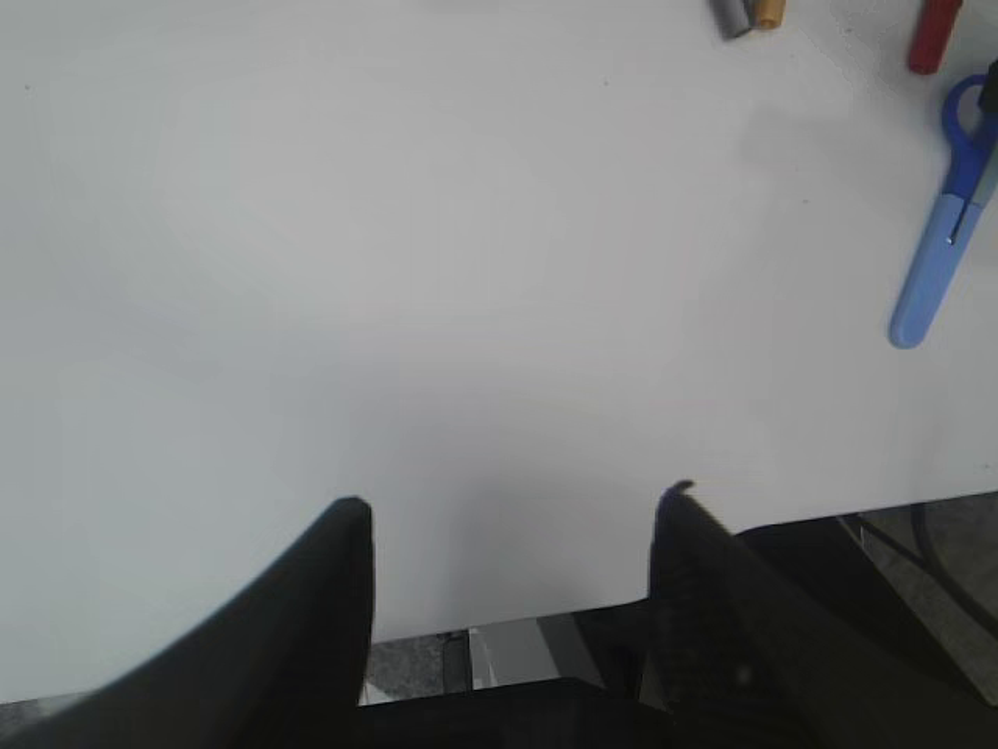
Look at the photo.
Q: How far is the blue scissors beyond where the jaws currently end, along the gripper axis?
A: 45.0 centimetres B: 24.4 centimetres C: 82.8 centimetres
A: B
Q: Tell me the sideways distance I'd have to cover to line up with the blue scissors.
A: 20.4 centimetres to the right B: 20.4 centimetres to the left
A: A
Q: Is moving up or moving down in the wrist cam view what aims the gripper at the blue scissors?
A: up B: down
A: A
